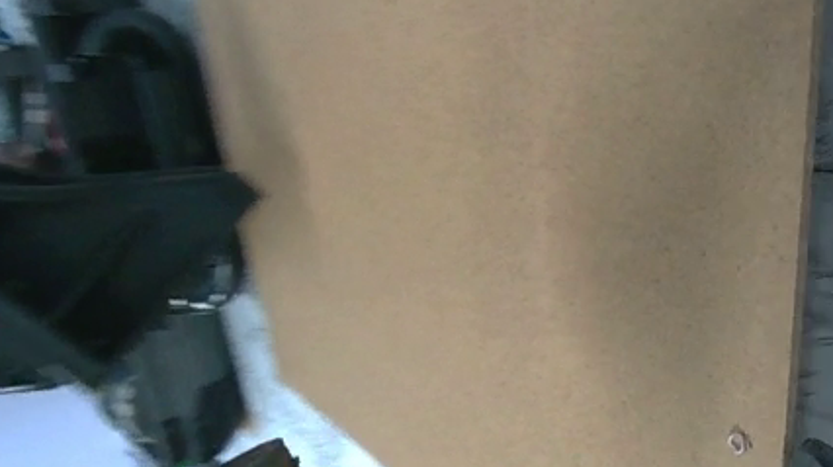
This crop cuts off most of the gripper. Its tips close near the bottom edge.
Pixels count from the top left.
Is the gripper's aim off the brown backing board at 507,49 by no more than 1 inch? yes
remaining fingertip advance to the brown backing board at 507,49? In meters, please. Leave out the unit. 0.116
